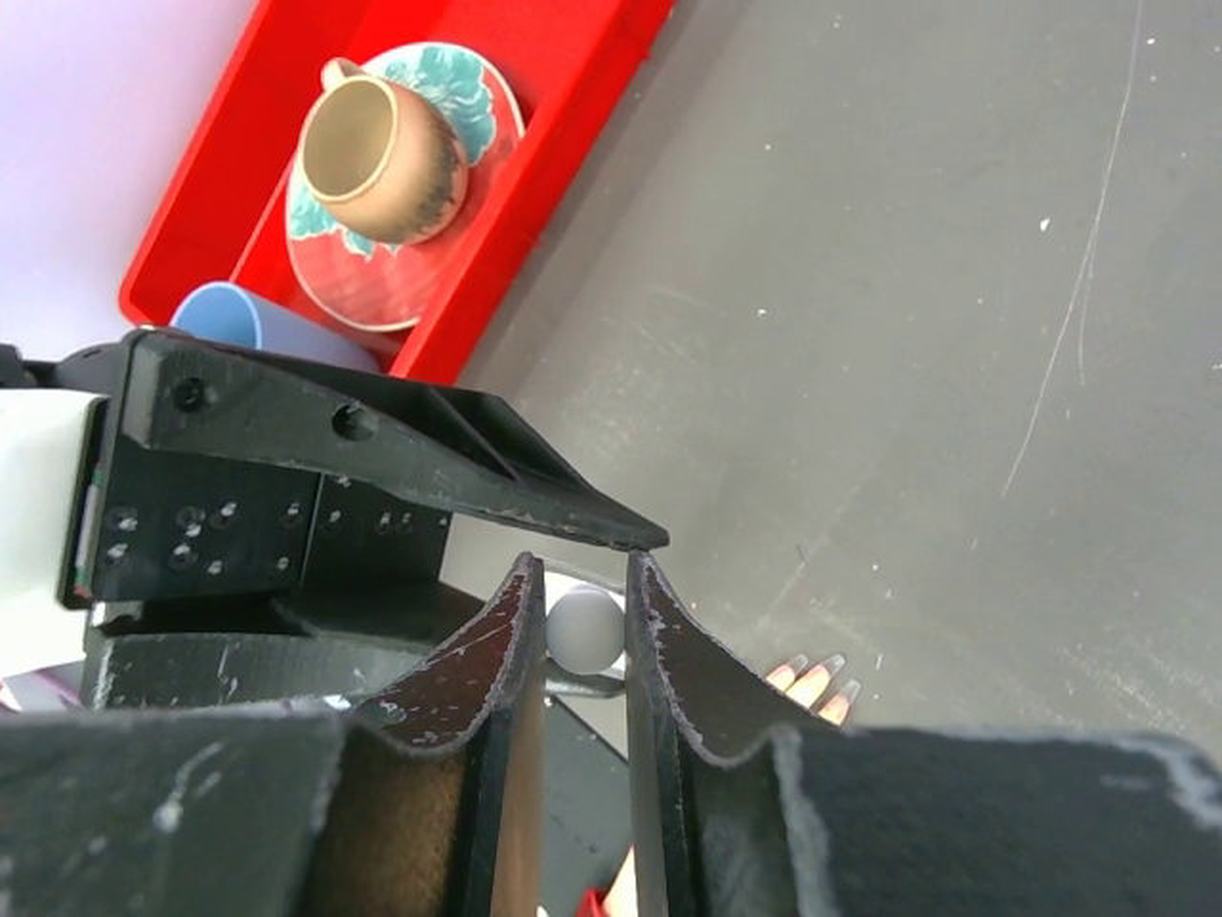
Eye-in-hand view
With y measured downward from the top of the image, whose center has the lower y number, the blue cup at (222, 314) or the brown cup at (392, 138)? Return JSON. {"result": "the brown cup"}
If this photo were rotated 90 degrees clockwise, would the blue cup at (222, 314) end up nearer the top or bottom? Return JSON. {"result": "top"}
